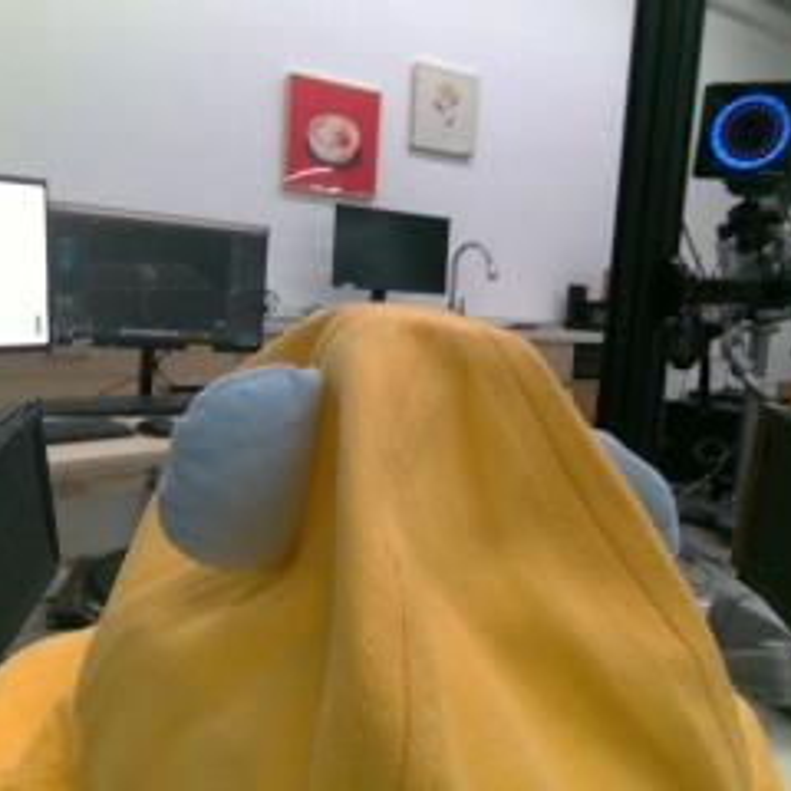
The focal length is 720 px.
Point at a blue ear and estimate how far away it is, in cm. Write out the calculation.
Pixel: (232, 489)
Edges: (219, 565), (254, 371)
Apparent span = √((254 - 219)² + (565 - 371)²) = 197 px
Real span ≈ 3.6 cm
Depth = focal length · real span / apparent span = 720 · 3.6 / 197 = 13.2 cm
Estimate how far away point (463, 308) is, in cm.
374.9
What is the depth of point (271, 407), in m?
0.129
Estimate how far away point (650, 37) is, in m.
1.145
